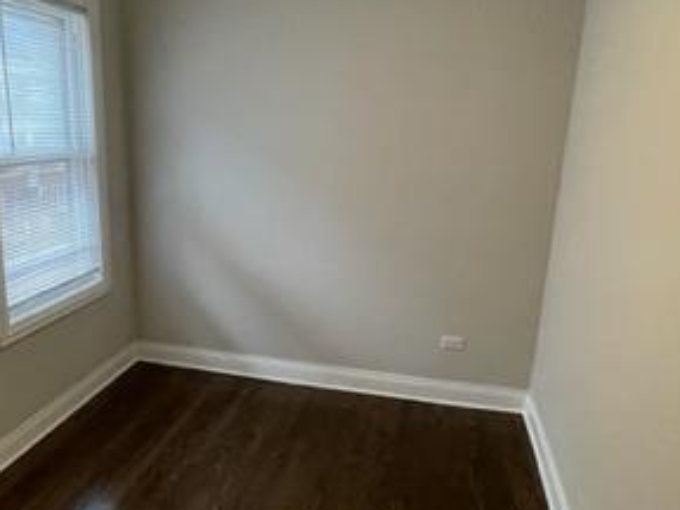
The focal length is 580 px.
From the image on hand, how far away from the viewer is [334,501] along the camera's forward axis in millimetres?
2411

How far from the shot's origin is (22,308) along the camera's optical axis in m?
2.52

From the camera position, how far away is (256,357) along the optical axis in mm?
3525

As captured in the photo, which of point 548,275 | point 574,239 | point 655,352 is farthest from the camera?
point 548,275

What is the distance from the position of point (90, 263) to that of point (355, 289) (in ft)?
4.92

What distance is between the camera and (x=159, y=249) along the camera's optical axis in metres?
3.48

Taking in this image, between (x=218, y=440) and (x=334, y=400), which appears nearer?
(x=218, y=440)

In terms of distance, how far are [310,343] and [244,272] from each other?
1.88ft

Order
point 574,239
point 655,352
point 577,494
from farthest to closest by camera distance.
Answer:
point 574,239, point 577,494, point 655,352

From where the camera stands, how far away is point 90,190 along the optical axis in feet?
10.0

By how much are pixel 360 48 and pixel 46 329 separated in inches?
83.2

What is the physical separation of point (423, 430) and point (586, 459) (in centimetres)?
103

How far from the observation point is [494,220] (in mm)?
3176

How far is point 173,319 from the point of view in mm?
3561

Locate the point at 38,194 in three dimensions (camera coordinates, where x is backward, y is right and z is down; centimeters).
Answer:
(-264, -148, -29)

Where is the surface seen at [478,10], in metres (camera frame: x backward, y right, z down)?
(-2.98, 0.61, -1.15)

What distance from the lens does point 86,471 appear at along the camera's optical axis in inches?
95.1

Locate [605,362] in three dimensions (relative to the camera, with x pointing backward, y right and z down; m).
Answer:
(-2.05, 0.83, 0.35)

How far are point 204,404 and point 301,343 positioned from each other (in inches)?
26.8

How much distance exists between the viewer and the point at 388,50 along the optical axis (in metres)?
3.06

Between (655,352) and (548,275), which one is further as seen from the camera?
(548,275)

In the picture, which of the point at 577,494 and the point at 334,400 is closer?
the point at 577,494

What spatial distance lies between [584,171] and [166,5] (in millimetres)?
2253
